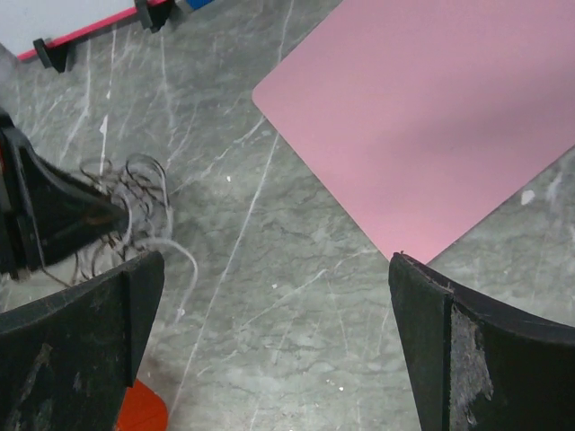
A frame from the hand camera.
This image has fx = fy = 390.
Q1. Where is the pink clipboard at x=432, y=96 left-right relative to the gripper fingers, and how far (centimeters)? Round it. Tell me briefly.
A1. Estimate: 12 centimetres right.

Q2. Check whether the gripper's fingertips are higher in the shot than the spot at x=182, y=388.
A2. Yes.

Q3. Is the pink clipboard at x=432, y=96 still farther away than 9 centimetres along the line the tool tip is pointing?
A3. Yes

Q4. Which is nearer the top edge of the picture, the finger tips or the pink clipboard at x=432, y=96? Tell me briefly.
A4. The pink clipboard at x=432, y=96 is nearer the top of the picture than the finger tips.

